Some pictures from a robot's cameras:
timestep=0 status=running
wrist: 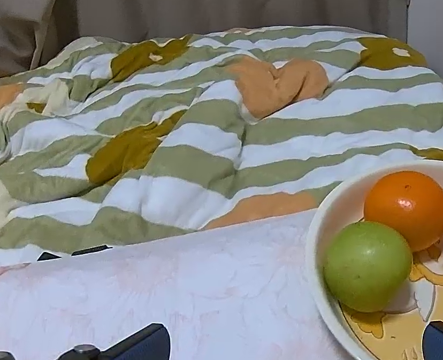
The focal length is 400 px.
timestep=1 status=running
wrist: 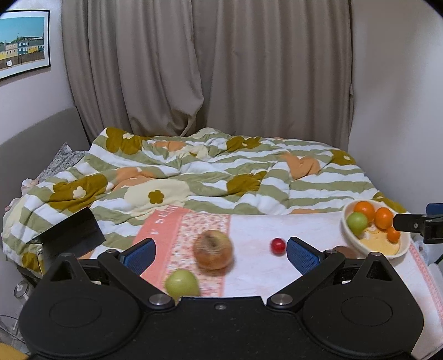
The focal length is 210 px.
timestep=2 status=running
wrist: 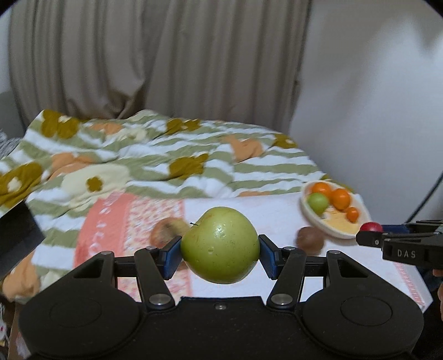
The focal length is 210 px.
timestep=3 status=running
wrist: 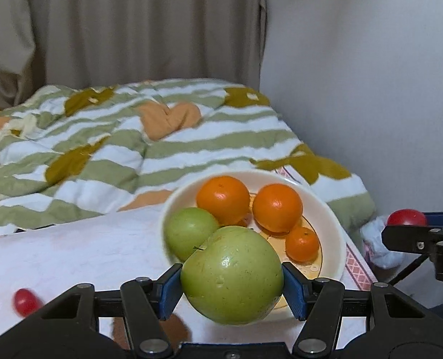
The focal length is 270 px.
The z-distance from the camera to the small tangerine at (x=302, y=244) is 259 millimetres.
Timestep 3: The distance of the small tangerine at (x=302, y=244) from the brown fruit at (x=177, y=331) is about 150 millimetres.
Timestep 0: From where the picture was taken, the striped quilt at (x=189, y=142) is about 644 millimetres away.
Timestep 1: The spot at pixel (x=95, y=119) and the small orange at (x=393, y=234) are 1860 millimetres apart.
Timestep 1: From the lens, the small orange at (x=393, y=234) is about 346 millimetres away.
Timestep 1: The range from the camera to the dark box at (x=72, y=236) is 664 millimetres.
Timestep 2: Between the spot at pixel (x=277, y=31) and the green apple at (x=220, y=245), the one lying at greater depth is the spot at pixel (x=277, y=31).
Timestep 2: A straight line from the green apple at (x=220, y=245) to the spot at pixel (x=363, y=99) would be 1121 millimetres long.
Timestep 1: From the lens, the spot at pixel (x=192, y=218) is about 472 millimetres away.
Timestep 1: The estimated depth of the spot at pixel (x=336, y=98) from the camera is 1248 millimetres.
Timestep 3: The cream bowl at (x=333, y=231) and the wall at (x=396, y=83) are 572 millimetres apart.
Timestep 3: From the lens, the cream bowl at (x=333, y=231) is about 280 millimetres away.
